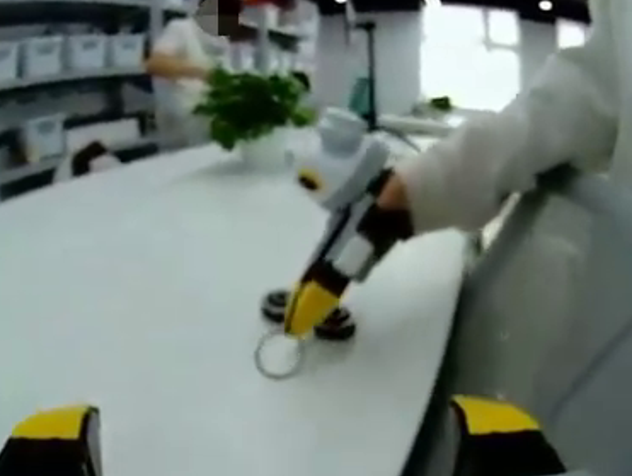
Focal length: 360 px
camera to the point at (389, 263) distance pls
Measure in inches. 19.6in
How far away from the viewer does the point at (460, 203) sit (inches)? 12.6in
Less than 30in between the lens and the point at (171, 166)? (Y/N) N
